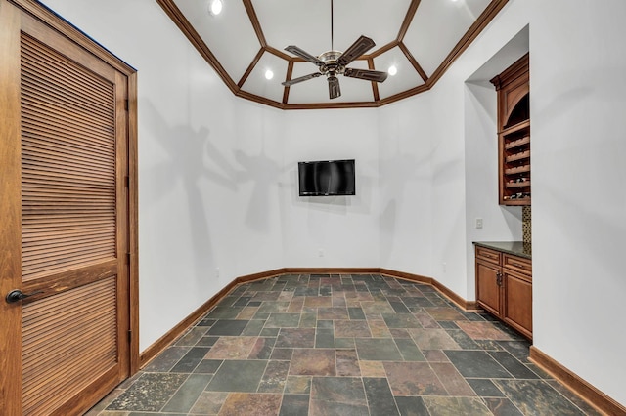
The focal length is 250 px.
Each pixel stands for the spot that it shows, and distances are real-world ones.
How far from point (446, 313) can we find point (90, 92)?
393 cm

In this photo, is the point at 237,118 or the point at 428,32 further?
the point at 237,118

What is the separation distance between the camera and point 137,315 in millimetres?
2004

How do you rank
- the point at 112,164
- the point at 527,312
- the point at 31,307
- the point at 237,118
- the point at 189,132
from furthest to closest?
the point at 237,118 > the point at 189,132 > the point at 527,312 > the point at 112,164 > the point at 31,307

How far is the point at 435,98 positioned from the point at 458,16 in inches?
46.0

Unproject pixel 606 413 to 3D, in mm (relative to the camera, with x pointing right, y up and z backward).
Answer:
(1808, -1266, -1530)

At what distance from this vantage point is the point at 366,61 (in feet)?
12.6

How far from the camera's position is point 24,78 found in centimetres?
131

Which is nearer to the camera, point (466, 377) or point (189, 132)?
point (466, 377)

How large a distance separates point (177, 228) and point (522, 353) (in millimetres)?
3428

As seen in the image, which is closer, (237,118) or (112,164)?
(112,164)

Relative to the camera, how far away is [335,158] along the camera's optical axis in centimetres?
473

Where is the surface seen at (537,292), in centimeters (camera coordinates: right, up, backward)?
(184, -69, -204)

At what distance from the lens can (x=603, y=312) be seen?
1.55 meters

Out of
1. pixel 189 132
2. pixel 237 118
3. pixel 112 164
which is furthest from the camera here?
pixel 237 118

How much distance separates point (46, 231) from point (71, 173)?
0.38 m

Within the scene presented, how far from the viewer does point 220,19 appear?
2834mm

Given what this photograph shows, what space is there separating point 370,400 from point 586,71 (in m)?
2.63

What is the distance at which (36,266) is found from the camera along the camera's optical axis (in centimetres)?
136

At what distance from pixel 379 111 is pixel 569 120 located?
3207 millimetres

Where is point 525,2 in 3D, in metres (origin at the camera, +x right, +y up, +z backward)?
(1.80, 1.74, -2.10)

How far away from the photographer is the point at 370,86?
4332 millimetres

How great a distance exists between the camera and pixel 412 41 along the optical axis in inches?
133
